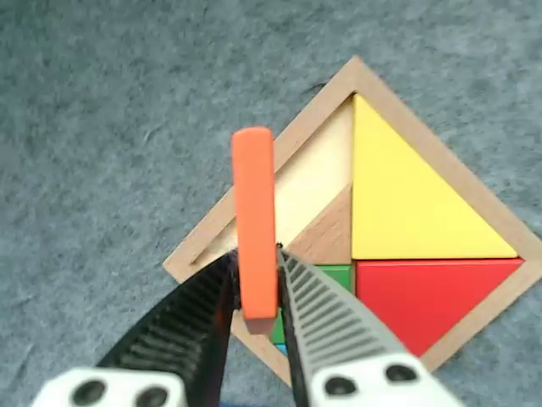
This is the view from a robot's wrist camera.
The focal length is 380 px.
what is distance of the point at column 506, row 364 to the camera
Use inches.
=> around 7 inches
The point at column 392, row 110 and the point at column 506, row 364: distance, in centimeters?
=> around 13 centimeters
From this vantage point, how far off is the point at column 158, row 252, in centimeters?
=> around 18 centimeters
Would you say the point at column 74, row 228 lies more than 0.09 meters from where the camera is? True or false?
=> true
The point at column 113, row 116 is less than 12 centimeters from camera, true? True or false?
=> false
